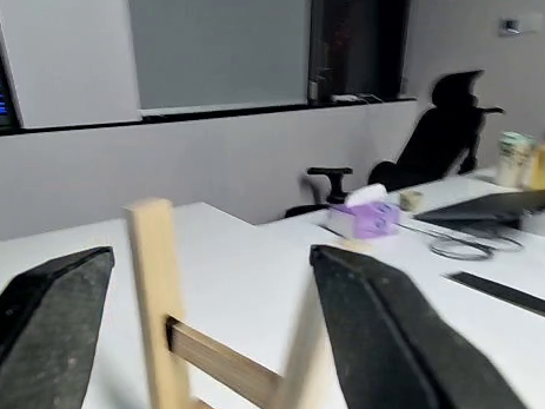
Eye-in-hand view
left or right: which way must the purple tissue box at pixel (367, 221) shift to be centred horizontally in the frame? Left.
Is the purple tissue box at pixel (367, 221) too wide to go between the gripper's fingers at their full opening of 4.9 inches? Answer yes or no. No.
